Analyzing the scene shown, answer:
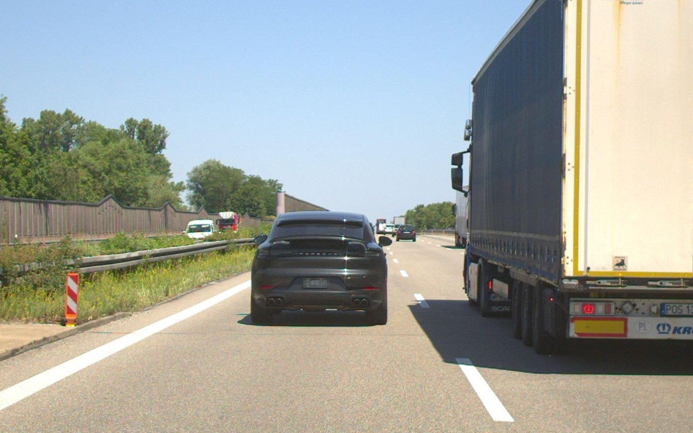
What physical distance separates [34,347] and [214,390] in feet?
14.5

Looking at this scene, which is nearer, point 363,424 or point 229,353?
point 363,424

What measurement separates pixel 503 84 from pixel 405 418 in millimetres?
14108

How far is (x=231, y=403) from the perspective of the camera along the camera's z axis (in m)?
13.7

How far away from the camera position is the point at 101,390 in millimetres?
14623

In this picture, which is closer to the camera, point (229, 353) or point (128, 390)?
point (128, 390)

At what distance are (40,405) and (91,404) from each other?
0.41 meters

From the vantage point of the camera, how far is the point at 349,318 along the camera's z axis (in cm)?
2609

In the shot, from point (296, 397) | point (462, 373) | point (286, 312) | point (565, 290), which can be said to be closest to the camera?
point (296, 397)

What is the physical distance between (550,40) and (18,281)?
29.5 feet

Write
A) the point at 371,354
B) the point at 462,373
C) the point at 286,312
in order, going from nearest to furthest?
the point at 462,373 < the point at 371,354 < the point at 286,312

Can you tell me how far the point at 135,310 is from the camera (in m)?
26.1

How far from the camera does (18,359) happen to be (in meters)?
17.6

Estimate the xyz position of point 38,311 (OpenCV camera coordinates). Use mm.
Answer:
(-4091, 1255, 22620)

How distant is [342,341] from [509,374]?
472 centimetres

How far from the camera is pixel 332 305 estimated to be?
22.5 metres

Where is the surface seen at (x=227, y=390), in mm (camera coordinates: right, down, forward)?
(-1038, 1507, 14836)

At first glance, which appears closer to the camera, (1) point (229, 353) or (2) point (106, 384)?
(2) point (106, 384)

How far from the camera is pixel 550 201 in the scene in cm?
1903

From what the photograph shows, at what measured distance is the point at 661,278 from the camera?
600 inches

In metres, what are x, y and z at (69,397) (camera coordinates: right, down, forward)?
(-2.28, 1.48, 14.03)

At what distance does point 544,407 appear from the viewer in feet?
45.0

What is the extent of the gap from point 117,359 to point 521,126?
22.8 ft
